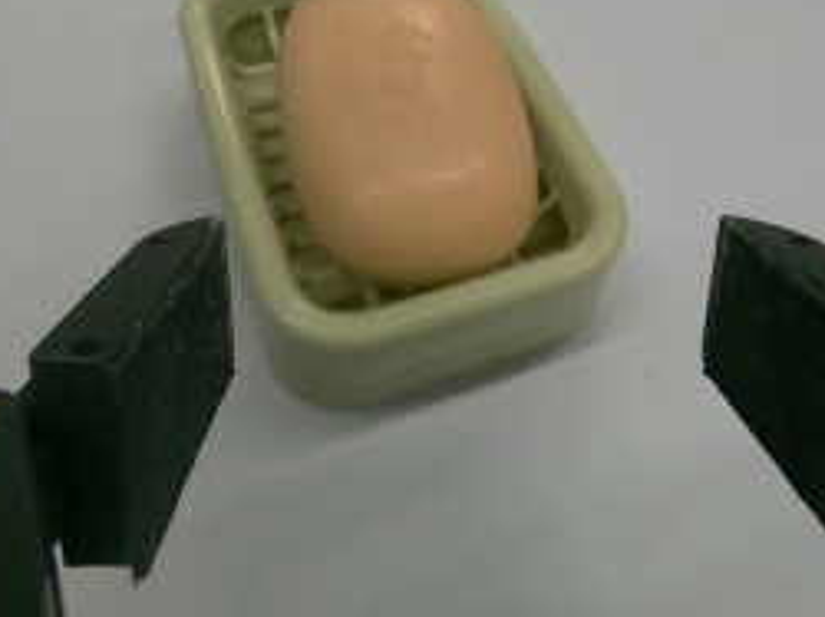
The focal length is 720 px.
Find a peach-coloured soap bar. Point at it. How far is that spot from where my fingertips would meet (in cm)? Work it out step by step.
Where the fingertips would meet: pixel (454, 269), depth: about 11.4 cm
Peach-coloured soap bar: pixel (404, 123), depth: about 15.5 cm
Forward = object depth - fingertip depth = 15.5 - 11.4 = 4.1 cm
Right of the fingertips: about -0.7 cm
Down from the fingertips: about -2.9 cm
Distance = sqrt(forward^2 + right^2 + down^2) = sqrt(4.1^2 + (-0.7)^2 + (-2.9)^2) = 5.1 cm
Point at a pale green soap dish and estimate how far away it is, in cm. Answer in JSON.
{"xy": [364, 344], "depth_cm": 14.3}
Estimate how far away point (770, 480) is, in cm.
16.0
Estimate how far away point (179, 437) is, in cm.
8.0
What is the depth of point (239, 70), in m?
0.199
